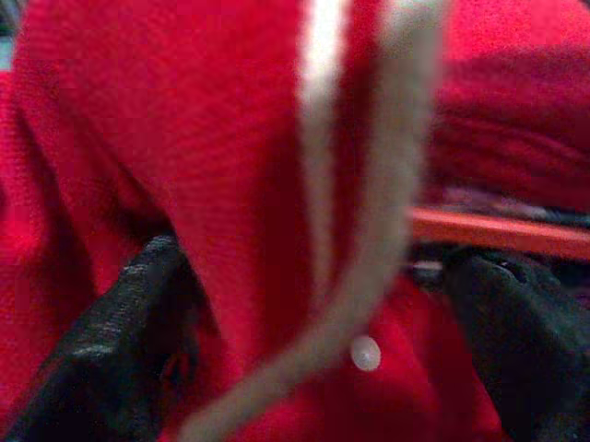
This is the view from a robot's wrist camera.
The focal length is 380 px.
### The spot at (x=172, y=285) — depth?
6.9 cm

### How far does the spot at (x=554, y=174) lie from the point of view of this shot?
7.4 cm

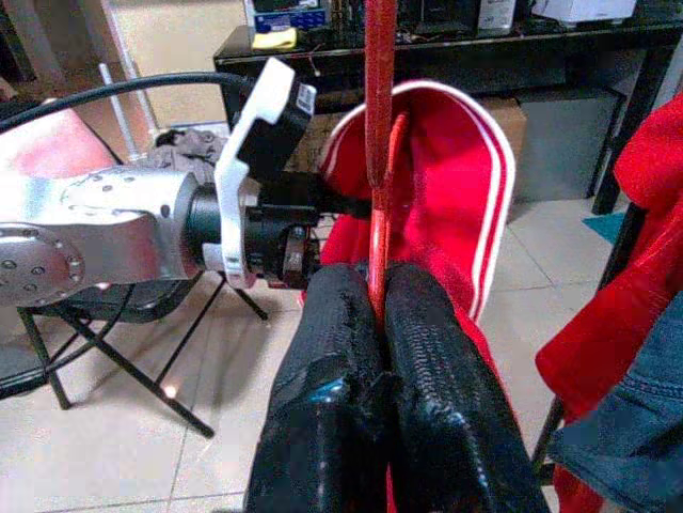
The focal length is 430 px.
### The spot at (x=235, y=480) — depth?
90.6 cm

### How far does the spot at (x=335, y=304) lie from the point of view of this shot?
7.3 cm

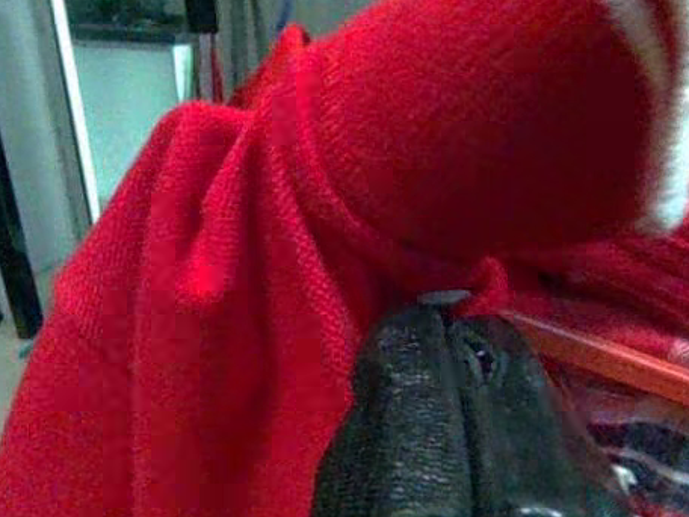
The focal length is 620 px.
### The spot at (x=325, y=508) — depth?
5.9 cm

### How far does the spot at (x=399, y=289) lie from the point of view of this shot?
9.0 cm

